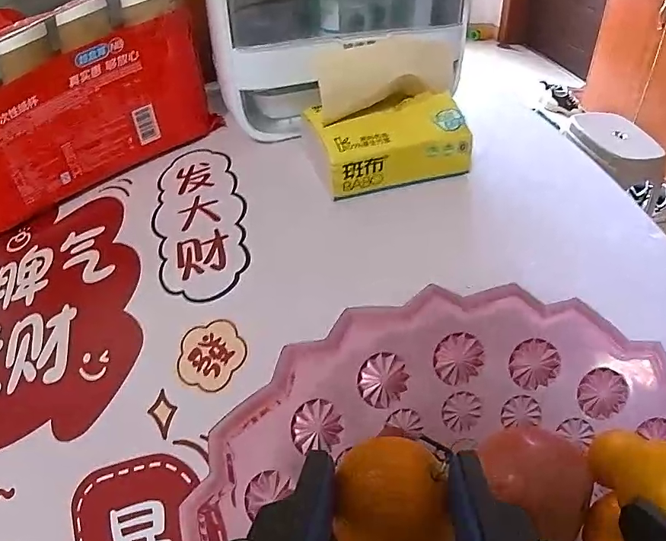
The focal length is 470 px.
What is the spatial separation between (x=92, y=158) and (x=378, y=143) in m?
0.29

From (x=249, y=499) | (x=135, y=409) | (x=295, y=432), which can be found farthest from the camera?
(x=135, y=409)

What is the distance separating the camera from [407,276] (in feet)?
1.12

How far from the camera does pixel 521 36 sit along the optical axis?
2.76 meters

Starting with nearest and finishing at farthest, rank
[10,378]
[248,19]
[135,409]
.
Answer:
[135,409] < [10,378] < [248,19]

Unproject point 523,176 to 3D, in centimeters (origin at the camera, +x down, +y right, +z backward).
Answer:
(-9.7, 18.2, -42.8)

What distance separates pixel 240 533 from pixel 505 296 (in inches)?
6.98

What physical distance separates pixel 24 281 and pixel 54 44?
9.11 inches

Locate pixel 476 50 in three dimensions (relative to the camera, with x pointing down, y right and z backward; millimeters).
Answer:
(-1431, 857, -2652)

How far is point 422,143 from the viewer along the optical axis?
1.266ft

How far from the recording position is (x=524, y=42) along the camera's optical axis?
278.5cm

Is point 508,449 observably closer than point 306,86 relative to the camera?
Yes

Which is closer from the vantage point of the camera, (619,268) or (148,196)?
(619,268)

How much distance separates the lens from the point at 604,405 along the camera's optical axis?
217 millimetres

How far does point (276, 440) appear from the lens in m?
0.20

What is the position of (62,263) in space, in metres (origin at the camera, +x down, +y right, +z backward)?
(-0.016, -0.252, -0.385)

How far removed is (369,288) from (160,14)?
0.35 meters

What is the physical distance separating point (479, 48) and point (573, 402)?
3.00m

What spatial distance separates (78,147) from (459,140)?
1.222 ft

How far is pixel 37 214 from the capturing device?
0.44 meters

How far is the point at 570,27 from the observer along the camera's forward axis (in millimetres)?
2324

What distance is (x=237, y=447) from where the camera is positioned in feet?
0.63

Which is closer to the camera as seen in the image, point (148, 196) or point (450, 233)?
point (450, 233)
